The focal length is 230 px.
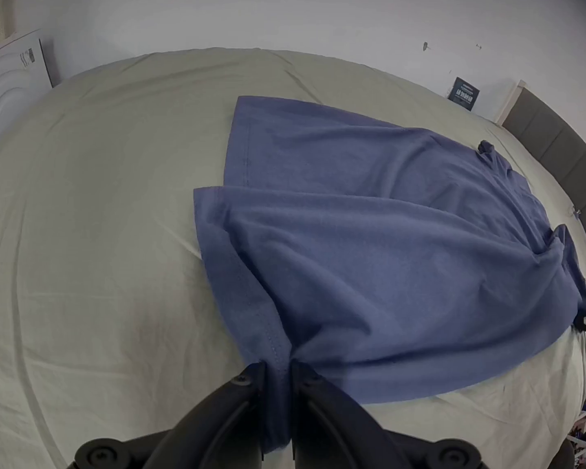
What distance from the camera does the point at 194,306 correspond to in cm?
12.2

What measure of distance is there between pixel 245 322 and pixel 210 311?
0.024 meters

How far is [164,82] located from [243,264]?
0.403 meters

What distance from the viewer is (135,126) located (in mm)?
223

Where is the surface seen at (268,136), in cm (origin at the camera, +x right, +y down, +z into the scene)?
(-2.4, -10.4, 23.2)

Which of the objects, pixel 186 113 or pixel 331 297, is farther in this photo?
pixel 186 113

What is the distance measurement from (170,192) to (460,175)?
1.167 feet

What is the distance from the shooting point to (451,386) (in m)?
0.129

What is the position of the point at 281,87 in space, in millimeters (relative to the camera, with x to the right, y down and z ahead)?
(-15, -240, 332)

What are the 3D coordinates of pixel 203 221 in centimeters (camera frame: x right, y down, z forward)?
(-6.2, -1.0, 15.3)

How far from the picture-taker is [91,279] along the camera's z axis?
0.377 ft

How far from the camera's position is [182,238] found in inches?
5.76

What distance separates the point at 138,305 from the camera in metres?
0.114

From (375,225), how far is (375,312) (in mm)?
68

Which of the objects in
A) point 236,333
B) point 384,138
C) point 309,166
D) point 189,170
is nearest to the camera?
point 236,333

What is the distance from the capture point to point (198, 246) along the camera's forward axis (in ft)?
0.475

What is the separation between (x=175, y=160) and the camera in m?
0.192

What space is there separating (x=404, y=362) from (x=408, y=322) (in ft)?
0.094

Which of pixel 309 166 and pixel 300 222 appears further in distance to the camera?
pixel 309 166

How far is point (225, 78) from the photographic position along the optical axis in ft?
1.112

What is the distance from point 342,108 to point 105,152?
31.6 centimetres

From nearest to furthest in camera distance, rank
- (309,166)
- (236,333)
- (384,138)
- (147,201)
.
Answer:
(236,333), (147,201), (309,166), (384,138)
